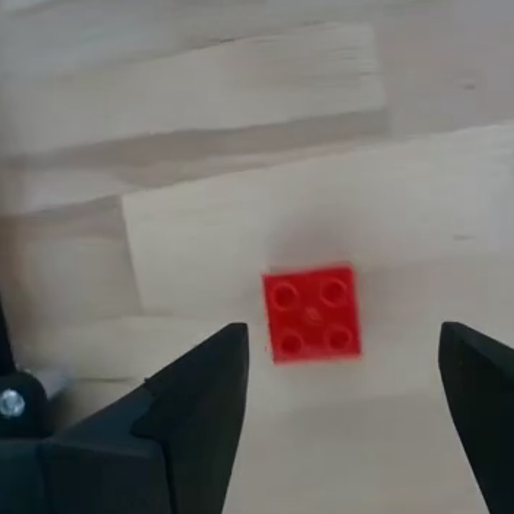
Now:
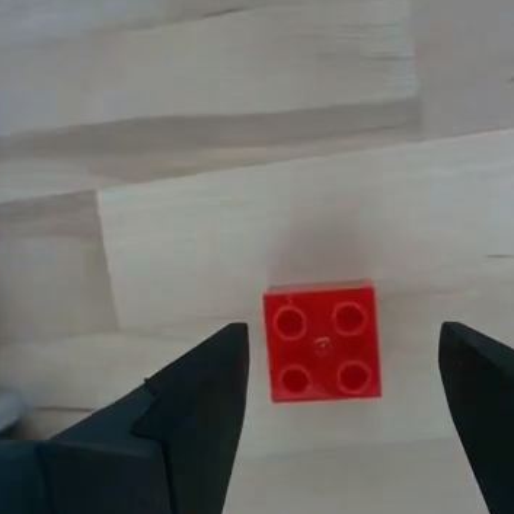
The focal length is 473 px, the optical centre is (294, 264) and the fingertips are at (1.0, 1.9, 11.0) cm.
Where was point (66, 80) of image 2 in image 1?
[90, 103]
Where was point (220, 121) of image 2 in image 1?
[220, 133]
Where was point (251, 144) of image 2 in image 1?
[247, 151]
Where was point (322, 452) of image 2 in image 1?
[318, 406]
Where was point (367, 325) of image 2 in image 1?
[349, 298]
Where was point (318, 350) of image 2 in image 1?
[309, 318]
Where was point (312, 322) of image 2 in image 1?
[303, 296]
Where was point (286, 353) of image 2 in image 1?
[283, 321]
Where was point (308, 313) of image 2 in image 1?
[300, 289]
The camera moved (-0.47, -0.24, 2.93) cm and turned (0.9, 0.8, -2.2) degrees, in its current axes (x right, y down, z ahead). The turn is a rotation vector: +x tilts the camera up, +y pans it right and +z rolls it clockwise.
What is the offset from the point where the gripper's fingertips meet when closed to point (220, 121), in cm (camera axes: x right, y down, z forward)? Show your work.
In image 1: (220, 133)
Lens distortion: small
With the camera's turn undone = (220, 133) rotated by (-0.9, -0.8, 2.2) degrees = (218, 138)
Shift in y = 138 - 121 = 17 px
Pixels from centre = 138 - 264 = -126 px
Depth = (focal length · move down - pixels from centre · move ahead) / shift = (473 · (-0.24) - (-126) · 2.93) / 17 = (-113.52 - (-369.18)) / 17 = 255.66 / 17 = 15.0 cm
Right of the camera = (x - centre x) · depth / focal length = (220 - 294) · 15.0 / 473 = -2.3 cm
Down from the camera = (y - centre y) · depth / focal length = (121 - 264) · 15.0 / 473 = -4.5 cm
Offset = (right, down, depth) - fingertips = (-2.3, -4.5, 15.0) - (1.0, 1.9, 11.0) = (-3.3, -6.4, 4.0) cm
Is that point where the fingertips would close? no
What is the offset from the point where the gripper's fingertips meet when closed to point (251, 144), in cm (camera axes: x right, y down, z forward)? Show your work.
In image 1: (247, 151)
Lens distortion: small
With the camera's turn undone = (247, 151) rotated by (-0.9, -0.8, 2.2) degrees = (245, 157)
Shift in y = 157 - 144 = 13 px
Pixels from centre = 157 - 264 = -107 px
Depth = (focal length · move down - pixels from centre · move ahead) / shift = (473 · (-0.24) - (-107) · 2.93) / 13 = (-113.52 - (-313.51)) / 13 = 199.99 / 13 = 15.4 cm
Right of the camera = (x - centre x) · depth / focal length = (251 - 294) · 15.4 / 473 = -1.4 cm
Down from the camera = (y - centre y) · depth / focal length = (144 - 264) · 15.4 / 473 = -3.9 cm
Offset = (right, down, depth) - fingertips = (-1.4, -3.9, 15.4) - (1.0, 1.9, 11.0) = (-2.4, -5.8, 4.4) cm
Is that point where the fingertips would close? no
